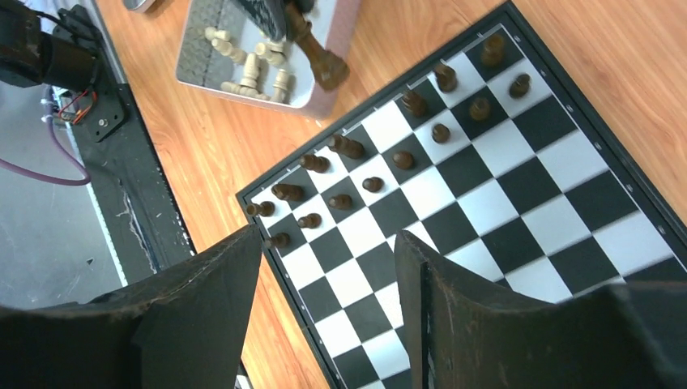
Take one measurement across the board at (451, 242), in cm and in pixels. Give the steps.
True size ≈ 31.5 cm
Edges: (310, 343), (610, 130)
Size in pixels = √((610 − 310)² + (343 − 130)²) = 368 px
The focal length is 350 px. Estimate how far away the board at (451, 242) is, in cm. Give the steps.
Distance = focal length × true size / size in pixels = 350 × 31.5 / 368 = 30.0 cm
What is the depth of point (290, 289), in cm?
35.3
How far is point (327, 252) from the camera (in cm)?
33.9
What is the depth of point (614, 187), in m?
0.258
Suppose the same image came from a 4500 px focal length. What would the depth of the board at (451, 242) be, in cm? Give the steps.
Distance = focal length × true size / size in pixels = 4500 × 31.5 / 368 = 385.2 cm
